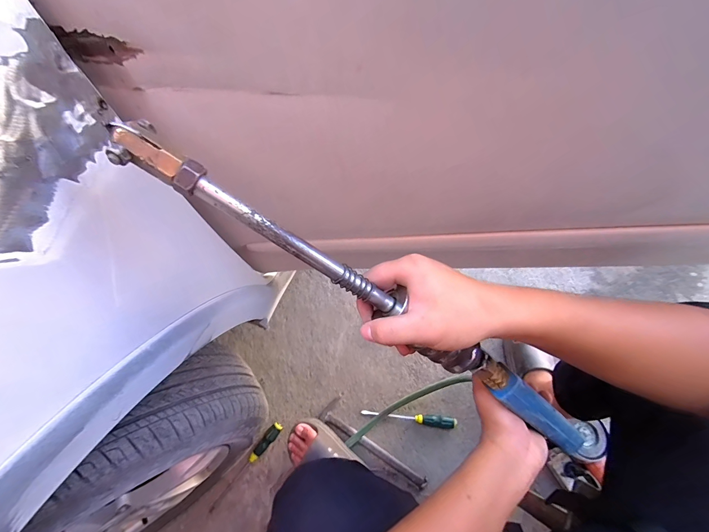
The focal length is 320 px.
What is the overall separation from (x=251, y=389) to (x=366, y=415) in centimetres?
38.1

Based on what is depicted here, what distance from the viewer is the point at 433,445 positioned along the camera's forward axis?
826 mm

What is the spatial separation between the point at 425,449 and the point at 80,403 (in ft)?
2.53

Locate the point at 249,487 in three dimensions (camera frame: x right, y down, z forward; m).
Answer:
(-0.266, 0.561, 0.805)

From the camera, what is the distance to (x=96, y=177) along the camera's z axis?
0.26 meters

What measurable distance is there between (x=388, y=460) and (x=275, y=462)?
289 millimetres

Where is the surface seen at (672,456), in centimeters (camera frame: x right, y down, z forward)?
(41.3, 24.8, 41.3)

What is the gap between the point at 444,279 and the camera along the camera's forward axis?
0.27 metres

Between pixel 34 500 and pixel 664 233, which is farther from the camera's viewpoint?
pixel 664 233

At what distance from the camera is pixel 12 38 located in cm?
19.5

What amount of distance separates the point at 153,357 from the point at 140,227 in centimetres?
14.9

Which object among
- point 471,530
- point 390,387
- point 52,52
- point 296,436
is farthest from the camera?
point 390,387

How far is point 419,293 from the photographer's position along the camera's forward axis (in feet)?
0.85

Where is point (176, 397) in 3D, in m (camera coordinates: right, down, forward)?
(-0.254, 0.187, 0.453)

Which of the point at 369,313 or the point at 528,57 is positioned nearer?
the point at 369,313

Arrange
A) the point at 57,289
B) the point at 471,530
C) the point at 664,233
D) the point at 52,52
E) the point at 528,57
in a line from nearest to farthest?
the point at 52,52, the point at 57,289, the point at 471,530, the point at 664,233, the point at 528,57

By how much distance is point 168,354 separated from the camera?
0.38 m

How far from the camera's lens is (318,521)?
1.208 feet

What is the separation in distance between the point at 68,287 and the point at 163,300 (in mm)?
95

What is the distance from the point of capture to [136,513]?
580 mm

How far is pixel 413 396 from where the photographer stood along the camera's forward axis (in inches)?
32.29

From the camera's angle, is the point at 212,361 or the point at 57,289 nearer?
the point at 57,289

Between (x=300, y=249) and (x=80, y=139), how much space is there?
18.6 centimetres
